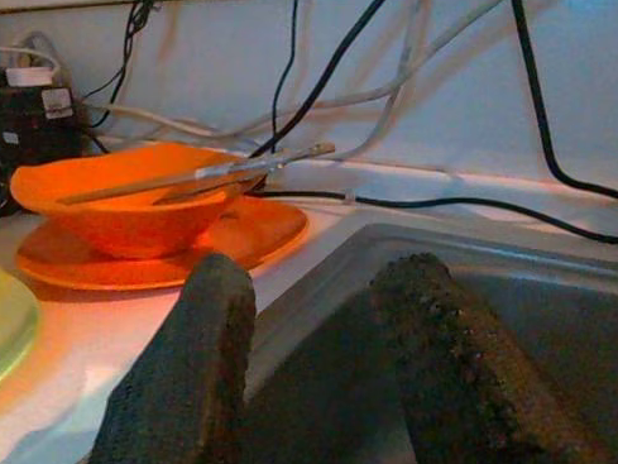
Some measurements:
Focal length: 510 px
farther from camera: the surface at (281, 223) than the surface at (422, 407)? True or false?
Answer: true
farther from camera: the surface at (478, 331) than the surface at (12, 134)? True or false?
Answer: false
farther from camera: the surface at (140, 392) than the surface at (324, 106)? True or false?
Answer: false
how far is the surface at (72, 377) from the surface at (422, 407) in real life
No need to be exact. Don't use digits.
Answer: twenty-two centimetres
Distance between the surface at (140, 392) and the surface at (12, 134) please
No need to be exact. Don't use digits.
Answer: sixty-two centimetres
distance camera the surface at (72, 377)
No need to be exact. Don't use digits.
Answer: twenty-five centimetres
